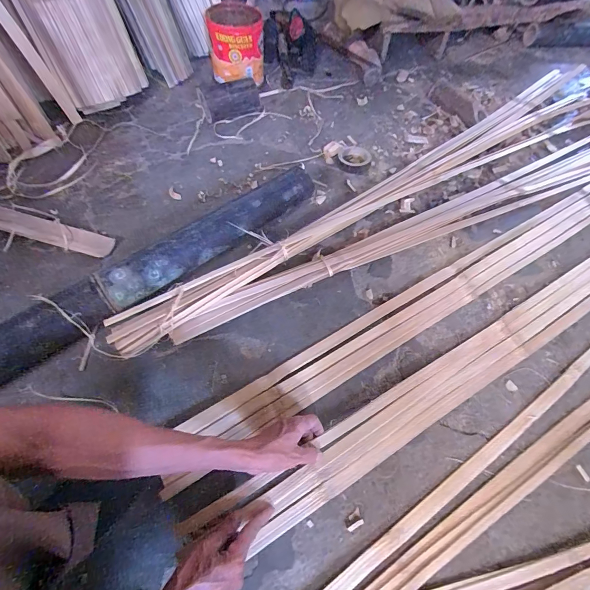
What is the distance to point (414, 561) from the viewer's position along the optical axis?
1.472 ft

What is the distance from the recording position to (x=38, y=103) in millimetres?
846

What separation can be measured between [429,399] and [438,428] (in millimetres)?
49

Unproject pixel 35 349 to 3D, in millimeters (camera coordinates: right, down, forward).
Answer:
(-418, 91, 555)

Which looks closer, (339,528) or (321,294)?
(339,528)

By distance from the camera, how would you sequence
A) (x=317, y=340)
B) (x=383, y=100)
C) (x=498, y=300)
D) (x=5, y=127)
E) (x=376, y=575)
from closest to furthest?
(x=376, y=575), (x=317, y=340), (x=498, y=300), (x=5, y=127), (x=383, y=100)

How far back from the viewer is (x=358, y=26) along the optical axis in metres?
1.107

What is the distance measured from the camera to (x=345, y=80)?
106.6cm

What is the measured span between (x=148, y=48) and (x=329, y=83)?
0.551 m

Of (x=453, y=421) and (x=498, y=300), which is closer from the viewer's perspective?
(x=453, y=421)

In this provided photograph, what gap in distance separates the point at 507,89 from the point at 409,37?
0.373 metres

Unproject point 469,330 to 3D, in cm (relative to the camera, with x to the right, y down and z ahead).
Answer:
(34.8, 7.3, 65.1)

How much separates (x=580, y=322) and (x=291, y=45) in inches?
43.94

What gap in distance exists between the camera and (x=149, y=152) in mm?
863

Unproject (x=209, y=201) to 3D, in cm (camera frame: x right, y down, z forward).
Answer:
(-19.7, -21.6, 79.9)

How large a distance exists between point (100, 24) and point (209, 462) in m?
0.985

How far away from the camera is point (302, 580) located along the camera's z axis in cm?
44.3

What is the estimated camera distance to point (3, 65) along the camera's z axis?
0.799m

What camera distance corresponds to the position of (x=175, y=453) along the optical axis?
0.399m

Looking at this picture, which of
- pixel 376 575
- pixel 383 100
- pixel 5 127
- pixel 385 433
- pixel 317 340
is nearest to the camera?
pixel 376 575

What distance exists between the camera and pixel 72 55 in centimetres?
84.9

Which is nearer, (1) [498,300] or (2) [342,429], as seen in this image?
(2) [342,429]

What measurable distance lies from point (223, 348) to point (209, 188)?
0.414 metres
